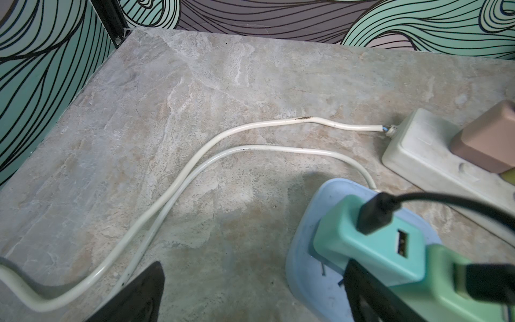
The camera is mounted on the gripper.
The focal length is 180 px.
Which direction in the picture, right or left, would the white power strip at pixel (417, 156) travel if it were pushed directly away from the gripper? right
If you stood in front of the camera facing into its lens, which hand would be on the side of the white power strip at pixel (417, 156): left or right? left
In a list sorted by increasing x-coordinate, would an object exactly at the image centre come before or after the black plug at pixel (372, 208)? before
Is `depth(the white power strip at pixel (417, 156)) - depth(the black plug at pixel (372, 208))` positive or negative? positive
